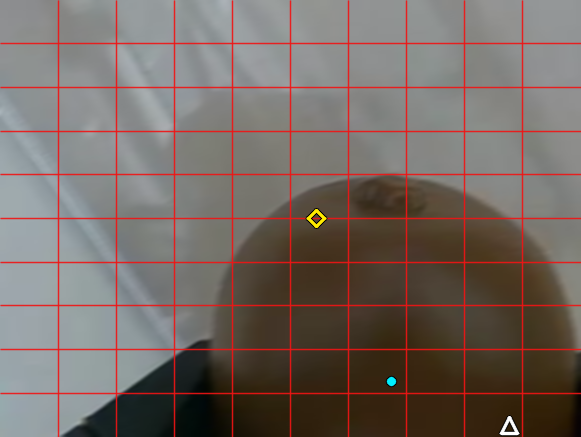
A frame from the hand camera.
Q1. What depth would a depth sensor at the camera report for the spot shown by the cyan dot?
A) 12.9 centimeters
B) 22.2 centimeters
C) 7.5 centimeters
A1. C) 7.5 centimeters

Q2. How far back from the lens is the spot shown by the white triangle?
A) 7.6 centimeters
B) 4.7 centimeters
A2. A) 7.6 centimeters

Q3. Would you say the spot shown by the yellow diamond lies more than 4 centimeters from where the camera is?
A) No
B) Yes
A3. B) Yes

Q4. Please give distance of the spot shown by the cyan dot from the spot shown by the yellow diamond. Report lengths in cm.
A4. 2.4 centimeters

